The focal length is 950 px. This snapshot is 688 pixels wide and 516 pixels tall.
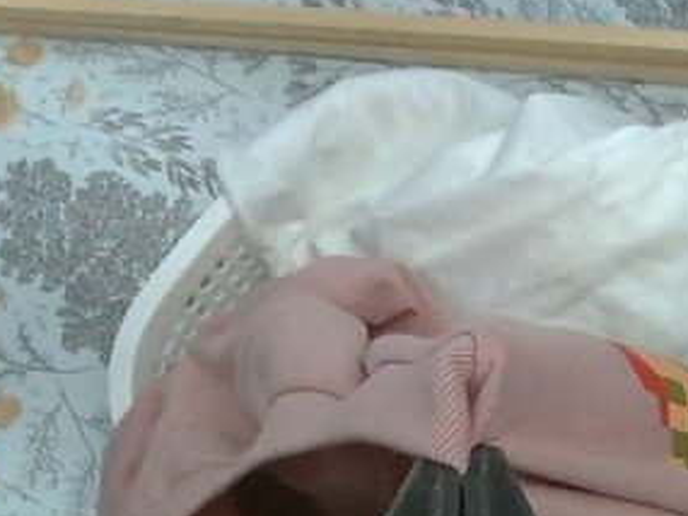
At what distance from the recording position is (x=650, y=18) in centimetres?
55.6

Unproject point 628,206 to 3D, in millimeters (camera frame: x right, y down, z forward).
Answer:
(113, -21, 370)

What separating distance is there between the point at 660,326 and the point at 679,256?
0.097 ft

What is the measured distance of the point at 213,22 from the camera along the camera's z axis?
0.568 metres

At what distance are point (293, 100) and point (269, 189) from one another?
0.433 ft

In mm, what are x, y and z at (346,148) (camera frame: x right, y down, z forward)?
(2, -52, 467)

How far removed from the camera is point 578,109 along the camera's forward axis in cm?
40.6

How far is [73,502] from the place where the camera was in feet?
1.685

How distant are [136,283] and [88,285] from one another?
0.028 meters

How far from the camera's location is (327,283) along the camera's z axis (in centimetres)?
37.3

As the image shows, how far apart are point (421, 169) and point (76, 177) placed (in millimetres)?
244

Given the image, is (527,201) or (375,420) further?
(527,201)

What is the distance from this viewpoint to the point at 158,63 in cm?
59.8

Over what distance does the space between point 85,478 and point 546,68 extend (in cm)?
34.0

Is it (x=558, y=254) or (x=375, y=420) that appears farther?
(x=558, y=254)

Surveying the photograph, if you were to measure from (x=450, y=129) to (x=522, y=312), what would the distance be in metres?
0.107

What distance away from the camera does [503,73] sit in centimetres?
55.5

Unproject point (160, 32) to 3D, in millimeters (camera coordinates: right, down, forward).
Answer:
(-105, -131, 588)

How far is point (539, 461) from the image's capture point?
0.146 metres

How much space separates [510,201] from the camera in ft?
1.283
